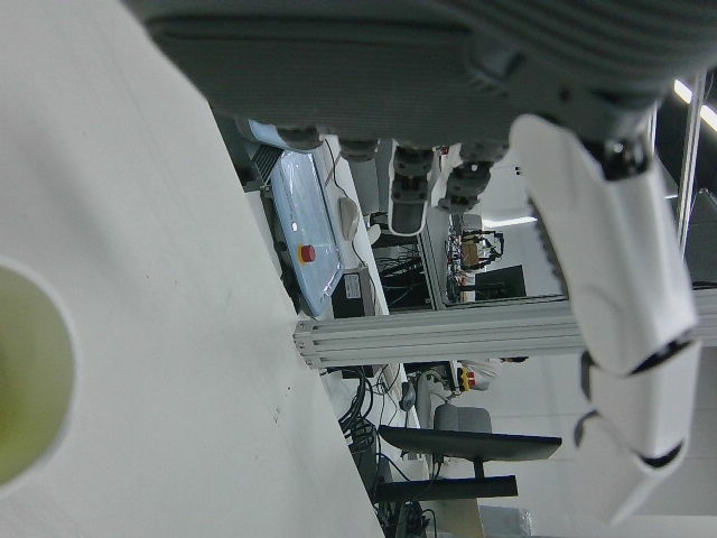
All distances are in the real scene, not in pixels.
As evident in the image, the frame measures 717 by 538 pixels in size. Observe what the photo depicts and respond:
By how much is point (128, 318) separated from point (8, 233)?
11.2cm

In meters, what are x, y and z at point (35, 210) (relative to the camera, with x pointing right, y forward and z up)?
(-0.207, 0.330, 0.036)

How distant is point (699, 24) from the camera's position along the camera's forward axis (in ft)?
0.203

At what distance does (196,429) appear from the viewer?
1.535 feet

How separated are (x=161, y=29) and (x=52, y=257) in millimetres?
310

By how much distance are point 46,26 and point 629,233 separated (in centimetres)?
40.5

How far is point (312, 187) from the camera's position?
0.955 metres

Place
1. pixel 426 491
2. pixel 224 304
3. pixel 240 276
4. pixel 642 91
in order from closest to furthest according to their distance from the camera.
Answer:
pixel 642 91 → pixel 224 304 → pixel 240 276 → pixel 426 491

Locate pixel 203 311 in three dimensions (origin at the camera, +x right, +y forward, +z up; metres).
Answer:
(-0.151, 0.498, -0.043)

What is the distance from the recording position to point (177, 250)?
46.8 cm

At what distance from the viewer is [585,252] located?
85mm

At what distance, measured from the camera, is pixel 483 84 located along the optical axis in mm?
80

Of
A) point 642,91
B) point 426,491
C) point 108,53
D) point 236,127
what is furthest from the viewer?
point 426,491

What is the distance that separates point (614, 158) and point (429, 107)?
30 millimetres

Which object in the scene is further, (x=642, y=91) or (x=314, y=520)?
(x=314, y=520)

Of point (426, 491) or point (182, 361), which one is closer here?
point (182, 361)

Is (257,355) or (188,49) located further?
(257,355)

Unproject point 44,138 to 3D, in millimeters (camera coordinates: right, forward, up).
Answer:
(-209, 341, 85)

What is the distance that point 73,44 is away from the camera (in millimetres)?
373

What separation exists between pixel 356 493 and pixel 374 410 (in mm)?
422

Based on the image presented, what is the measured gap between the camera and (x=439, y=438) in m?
0.977

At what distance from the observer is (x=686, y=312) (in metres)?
0.088

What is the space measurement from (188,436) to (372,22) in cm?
45.0
